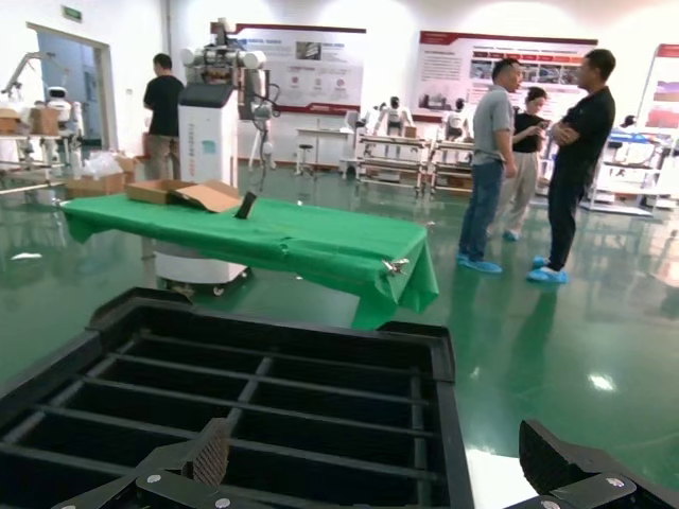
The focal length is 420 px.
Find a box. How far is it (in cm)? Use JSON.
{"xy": [44, 117], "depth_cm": 411.5}
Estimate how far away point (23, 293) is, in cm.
237.2
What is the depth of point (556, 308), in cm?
270.8
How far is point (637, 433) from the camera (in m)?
1.620
